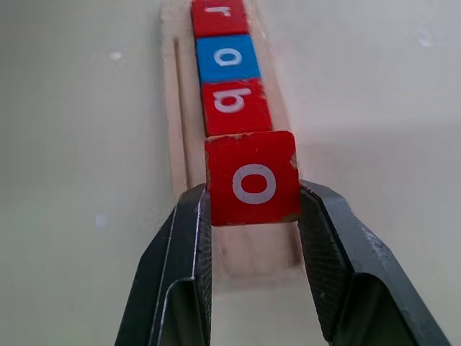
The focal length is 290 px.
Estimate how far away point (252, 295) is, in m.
0.114
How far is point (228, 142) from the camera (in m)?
0.100
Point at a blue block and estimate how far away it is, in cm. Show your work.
Location: (226, 58)
Edge pixels: (198, 61), (255, 55)
Size in pixels = sqrt((255 - 198)**2 + (61 - 55)**2) = 57 px
Actual size ~ 3.2 cm
Distance from the camera = focal length * actual size / size in pixels = 290 * 3.2 / 57 = 16.3 cm
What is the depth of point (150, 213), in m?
0.131
